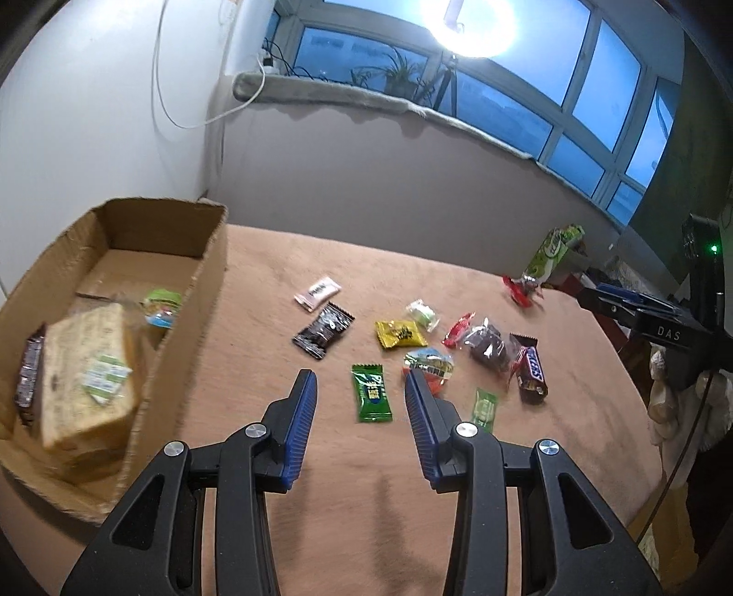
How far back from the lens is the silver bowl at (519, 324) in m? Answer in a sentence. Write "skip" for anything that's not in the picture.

skip

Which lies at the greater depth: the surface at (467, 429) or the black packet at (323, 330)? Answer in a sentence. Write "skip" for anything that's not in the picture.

The more distant is the black packet at (323, 330).

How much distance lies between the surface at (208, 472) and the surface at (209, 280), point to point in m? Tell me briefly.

Straight line: 0.163 metres.

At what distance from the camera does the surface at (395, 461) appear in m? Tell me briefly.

About 0.168 metres from the camera.

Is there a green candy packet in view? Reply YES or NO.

YES

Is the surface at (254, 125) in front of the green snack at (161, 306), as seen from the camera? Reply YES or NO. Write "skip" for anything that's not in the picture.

NO

